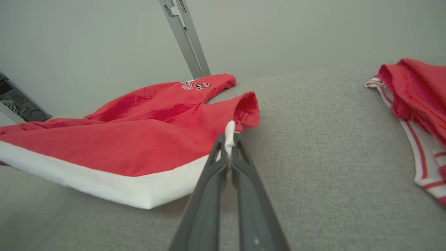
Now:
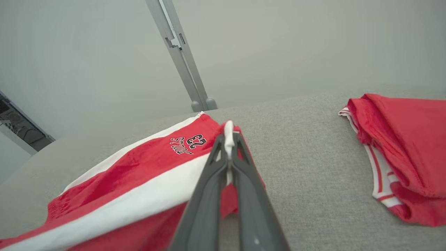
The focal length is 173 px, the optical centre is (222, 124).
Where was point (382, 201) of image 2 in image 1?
[429, 190]
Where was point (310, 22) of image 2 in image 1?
out of view
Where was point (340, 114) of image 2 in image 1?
[368, 85]
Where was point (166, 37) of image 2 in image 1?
[164, 5]
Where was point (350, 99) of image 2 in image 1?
[383, 66]
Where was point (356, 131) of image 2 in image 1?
[389, 104]
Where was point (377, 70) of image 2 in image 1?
[402, 46]
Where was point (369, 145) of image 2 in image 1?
[407, 120]
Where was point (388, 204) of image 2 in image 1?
[437, 193]
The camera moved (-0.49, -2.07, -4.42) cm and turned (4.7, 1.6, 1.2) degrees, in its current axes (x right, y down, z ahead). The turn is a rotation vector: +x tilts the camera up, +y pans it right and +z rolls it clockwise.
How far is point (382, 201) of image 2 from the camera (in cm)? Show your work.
Match in image 1: (429, 190)
Lens distortion: too large to triangulate
Estimated depth ≈ 16.7 cm
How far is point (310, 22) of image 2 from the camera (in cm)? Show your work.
Match in image 1: out of view, so can't triangulate
Estimated depth ≈ 51.5 cm
